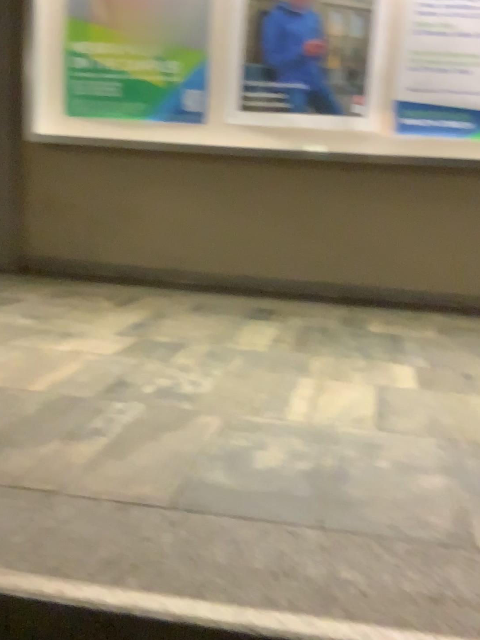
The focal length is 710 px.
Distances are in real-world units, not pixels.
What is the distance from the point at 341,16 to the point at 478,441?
2.71 metres

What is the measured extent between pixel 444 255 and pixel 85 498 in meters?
2.96

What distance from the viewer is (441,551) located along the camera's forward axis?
4.11 feet

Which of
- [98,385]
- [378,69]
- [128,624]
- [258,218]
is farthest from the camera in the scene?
[258,218]

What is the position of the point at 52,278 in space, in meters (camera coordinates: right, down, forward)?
(-1.08, -0.24, 4.15)

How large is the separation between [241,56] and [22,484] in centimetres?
311

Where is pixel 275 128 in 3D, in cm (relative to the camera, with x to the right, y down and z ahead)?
(19, -103, 386)

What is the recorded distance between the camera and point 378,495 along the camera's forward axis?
1493 millimetres

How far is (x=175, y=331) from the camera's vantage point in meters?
2.92

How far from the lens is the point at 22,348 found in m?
2.43

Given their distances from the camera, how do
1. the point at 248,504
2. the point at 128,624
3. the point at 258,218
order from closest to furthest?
the point at 128,624
the point at 248,504
the point at 258,218

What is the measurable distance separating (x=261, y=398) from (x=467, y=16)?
259 cm

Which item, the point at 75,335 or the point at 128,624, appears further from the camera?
the point at 75,335

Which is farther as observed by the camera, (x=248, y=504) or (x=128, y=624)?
(x=248, y=504)

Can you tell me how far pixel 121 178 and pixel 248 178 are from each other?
0.75 m

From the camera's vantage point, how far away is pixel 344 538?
4.15 ft

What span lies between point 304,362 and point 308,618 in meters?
1.60

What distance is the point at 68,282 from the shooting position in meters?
4.08

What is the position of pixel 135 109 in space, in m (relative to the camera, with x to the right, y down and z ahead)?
(-0.60, -1.21, 4.11)

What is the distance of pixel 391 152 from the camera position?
3.71 m

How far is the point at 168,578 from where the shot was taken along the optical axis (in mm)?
1086

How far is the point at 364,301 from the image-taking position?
3989 millimetres
